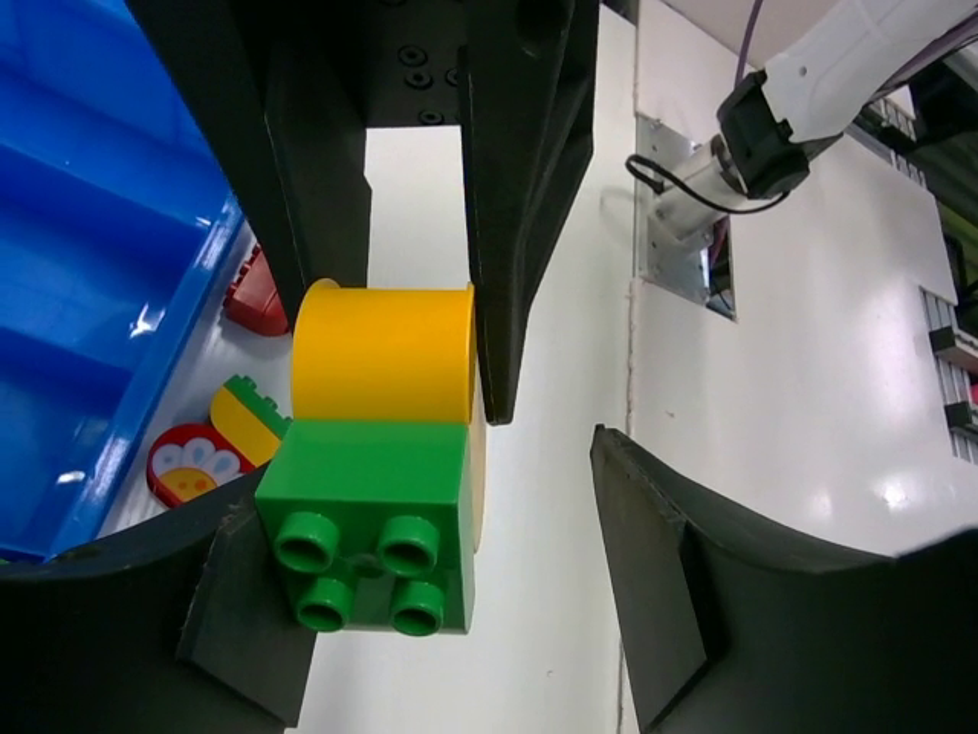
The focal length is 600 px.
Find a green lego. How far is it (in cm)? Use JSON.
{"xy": [364, 503], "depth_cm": 9.3}
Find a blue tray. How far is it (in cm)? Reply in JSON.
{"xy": [119, 214], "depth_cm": 30.6}
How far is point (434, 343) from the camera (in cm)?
10.6
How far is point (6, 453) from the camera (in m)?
0.283
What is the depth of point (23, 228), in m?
0.317
